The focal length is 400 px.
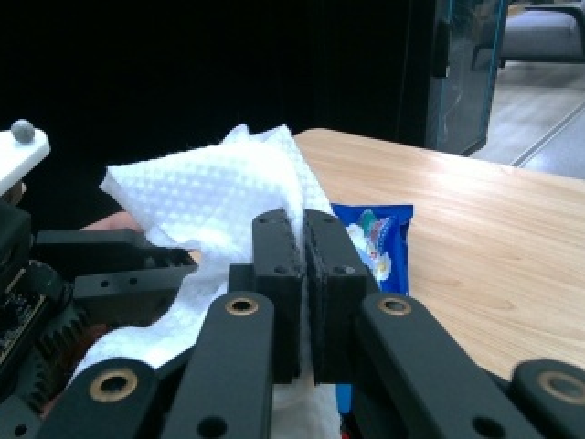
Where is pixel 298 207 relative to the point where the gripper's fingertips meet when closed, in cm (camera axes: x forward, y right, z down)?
(0.2, 0.2, -1.0)

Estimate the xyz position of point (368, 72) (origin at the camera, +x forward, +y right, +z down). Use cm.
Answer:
(143.9, 26.7, -52.5)

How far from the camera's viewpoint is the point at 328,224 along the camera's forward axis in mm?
101

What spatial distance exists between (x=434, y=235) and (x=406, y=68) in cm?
115.2

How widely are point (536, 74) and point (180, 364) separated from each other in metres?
3.791

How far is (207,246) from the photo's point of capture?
0.123 m

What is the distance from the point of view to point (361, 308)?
0.239ft

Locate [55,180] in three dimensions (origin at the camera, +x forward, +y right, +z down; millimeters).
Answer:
(955, -599, -100)

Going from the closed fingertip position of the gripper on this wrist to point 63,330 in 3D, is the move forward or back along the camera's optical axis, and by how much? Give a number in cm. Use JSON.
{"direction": "forward", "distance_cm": 3.1}

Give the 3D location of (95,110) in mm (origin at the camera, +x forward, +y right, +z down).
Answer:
(997, -514, -285)

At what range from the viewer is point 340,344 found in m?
0.080

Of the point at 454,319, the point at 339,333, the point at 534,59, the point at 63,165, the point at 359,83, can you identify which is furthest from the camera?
the point at 534,59

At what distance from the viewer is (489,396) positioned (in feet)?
0.173

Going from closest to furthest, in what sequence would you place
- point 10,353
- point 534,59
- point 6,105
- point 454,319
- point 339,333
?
point 339,333 < point 10,353 < point 454,319 < point 6,105 < point 534,59

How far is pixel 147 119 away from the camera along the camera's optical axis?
1.110 metres

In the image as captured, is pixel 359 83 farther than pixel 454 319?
Yes

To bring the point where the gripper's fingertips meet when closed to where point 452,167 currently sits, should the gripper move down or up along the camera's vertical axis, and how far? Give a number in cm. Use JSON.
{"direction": "up", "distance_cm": 7.4}

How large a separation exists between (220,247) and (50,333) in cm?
7.8

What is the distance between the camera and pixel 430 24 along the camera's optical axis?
1.325 meters

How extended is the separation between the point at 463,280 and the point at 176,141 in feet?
3.376

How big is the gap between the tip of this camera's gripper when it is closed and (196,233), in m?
0.036

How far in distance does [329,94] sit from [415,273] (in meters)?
1.311

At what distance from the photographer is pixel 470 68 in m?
1.689

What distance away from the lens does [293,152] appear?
5.87 inches

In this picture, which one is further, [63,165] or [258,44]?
[258,44]

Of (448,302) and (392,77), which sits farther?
(392,77)

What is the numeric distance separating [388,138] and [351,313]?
4.989ft
